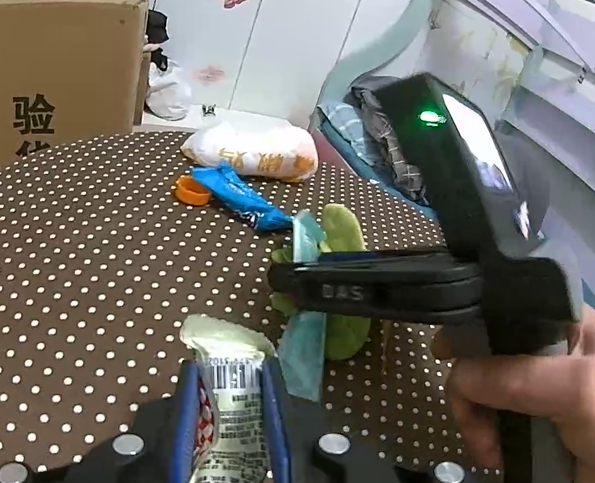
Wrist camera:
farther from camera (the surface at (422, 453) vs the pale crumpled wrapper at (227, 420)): surface at (422, 453)
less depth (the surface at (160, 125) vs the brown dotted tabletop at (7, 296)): brown dotted tabletop at (7, 296)
